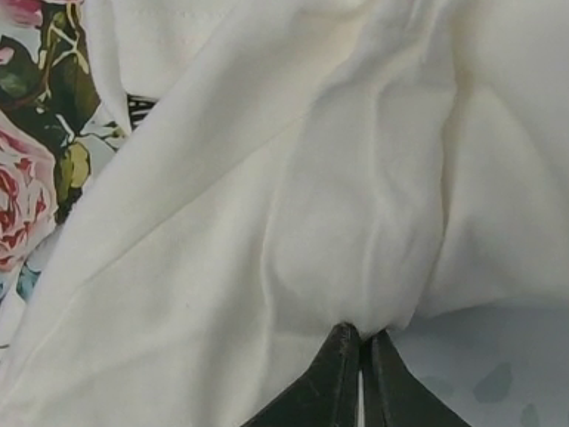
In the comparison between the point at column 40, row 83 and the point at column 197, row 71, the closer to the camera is the point at column 197, row 71.
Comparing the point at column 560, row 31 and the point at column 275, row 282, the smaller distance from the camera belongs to the point at column 560, row 31.
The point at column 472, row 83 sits 13 cm from the camera.
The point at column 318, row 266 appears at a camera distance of 14 cm.
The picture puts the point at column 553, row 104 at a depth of 12 cm.
